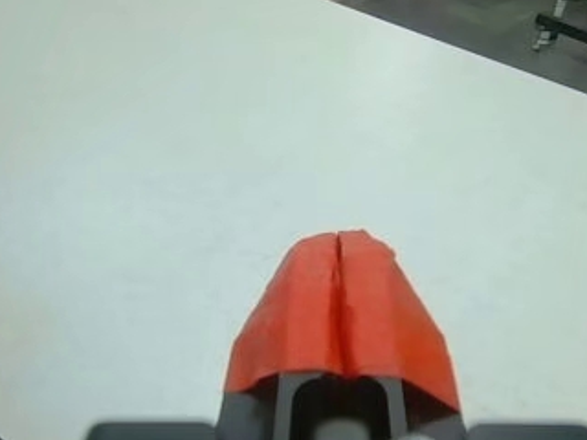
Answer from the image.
- Give an estimate of the distance between the surface at [81, 153] and the surface at [520, 30].
- 2723mm.
- Tell me the distance from the viewpoint to the surface at [11, 112].
- 412mm.
- Which one's further back, the surface at [37, 233] or the surface at [81, 153]?
- The surface at [81, 153].
- Which one's further back, the surface at [448, 220] or the surface at [586, 374]?
- The surface at [448, 220].
- Is the surface at [204, 125] at less than 830mm from the camera?
- Yes.
- If I'm looking through this camera, how far away is the surface at [520, 30]?
- 2664mm.
- I'd like to know the distance between the surface at [37, 233] and the surface at [586, 374].
- 302mm.
